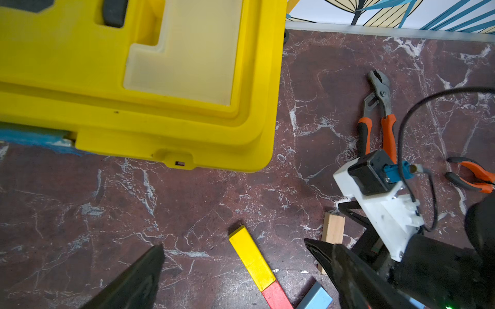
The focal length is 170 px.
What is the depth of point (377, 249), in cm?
17.5
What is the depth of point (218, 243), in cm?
27.7
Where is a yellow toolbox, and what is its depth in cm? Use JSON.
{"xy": [162, 89], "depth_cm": 11.1}
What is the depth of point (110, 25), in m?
0.115
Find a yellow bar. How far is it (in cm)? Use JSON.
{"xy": [241, 240], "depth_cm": 26.7}
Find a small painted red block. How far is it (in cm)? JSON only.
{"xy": [274, 294], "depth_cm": 26.6}
